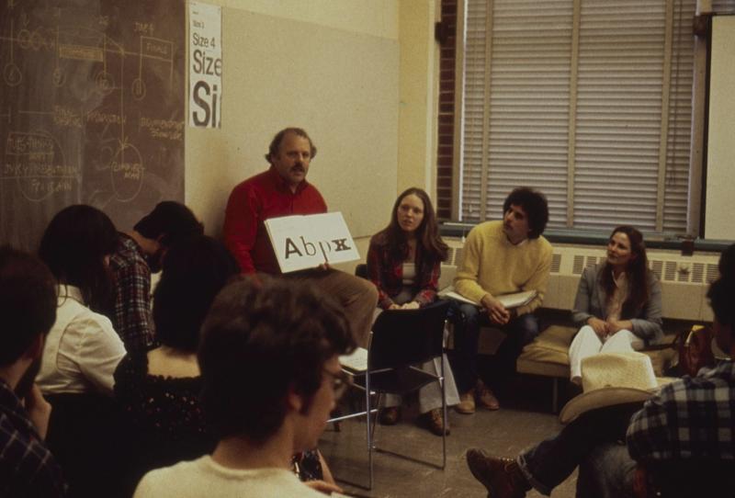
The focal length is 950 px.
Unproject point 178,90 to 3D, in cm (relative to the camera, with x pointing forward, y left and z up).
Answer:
(466, 93, 78)

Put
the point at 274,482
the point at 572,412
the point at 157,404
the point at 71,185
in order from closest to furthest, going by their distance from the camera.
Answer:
the point at 274,482 < the point at 157,404 < the point at 572,412 < the point at 71,185

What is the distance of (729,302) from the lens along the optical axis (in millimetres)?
2352

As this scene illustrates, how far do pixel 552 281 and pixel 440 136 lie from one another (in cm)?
148

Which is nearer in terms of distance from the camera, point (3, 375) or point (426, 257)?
point (3, 375)

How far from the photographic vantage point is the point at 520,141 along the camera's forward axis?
6719mm

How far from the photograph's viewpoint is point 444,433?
179 inches

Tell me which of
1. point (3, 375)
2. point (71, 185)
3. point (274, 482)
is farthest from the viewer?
point (71, 185)

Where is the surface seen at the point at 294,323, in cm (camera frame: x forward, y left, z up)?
(135, 10, -11)

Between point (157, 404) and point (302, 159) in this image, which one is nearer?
point (157, 404)

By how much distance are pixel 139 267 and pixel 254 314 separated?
2.38 m

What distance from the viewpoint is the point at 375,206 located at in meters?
6.51

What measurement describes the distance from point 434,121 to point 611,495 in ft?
14.0

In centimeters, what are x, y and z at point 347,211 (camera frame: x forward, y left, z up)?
(616, 13, 24)

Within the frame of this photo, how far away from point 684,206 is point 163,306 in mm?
4888

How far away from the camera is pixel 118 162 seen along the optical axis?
4.32 meters

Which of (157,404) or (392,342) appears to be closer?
(157,404)

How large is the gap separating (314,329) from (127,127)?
323 cm

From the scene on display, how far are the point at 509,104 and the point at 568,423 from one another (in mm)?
3790

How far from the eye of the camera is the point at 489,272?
580cm

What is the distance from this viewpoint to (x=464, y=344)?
5492 mm

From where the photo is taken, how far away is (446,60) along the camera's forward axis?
22.4 ft

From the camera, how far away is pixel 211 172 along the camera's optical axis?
16.3 feet
